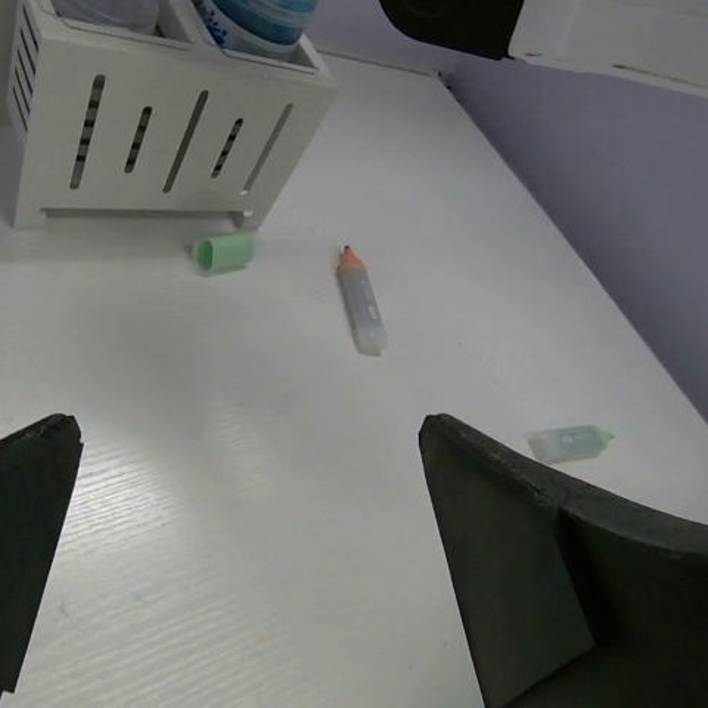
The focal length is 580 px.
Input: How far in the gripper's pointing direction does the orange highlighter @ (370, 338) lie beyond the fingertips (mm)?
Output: 206mm
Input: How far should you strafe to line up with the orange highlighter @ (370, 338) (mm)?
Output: Right: 82mm
